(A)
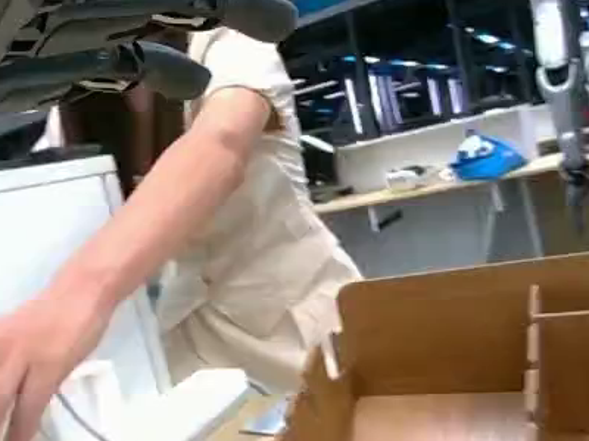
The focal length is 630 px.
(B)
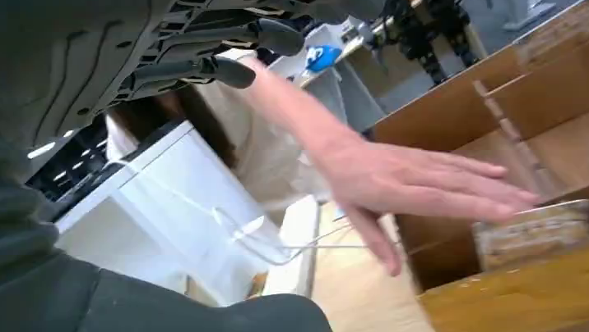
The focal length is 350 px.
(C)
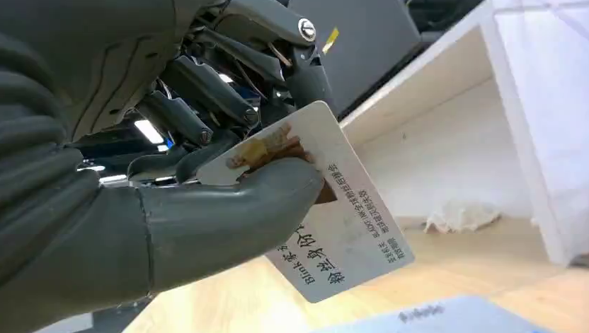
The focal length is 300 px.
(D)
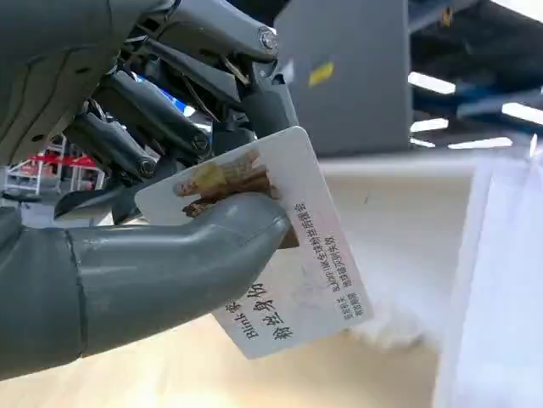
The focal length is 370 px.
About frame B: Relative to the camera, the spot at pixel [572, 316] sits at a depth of 0.206 meters.
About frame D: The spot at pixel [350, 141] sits 0.415 meters from the camera.
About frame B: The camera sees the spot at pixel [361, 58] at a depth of 2.432 meters.
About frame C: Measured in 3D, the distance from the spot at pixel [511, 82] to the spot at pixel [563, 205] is 0.110 meters.
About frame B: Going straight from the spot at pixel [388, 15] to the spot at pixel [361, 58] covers 0.645 meters.
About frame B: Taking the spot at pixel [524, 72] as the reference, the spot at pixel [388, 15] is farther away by 1.491 meters.
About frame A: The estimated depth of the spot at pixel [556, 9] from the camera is 1.714 meters.
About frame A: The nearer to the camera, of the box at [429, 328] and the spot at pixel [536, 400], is the spot at pixel [536, 400].
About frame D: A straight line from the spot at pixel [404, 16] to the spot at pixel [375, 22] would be 0.037 meters long.
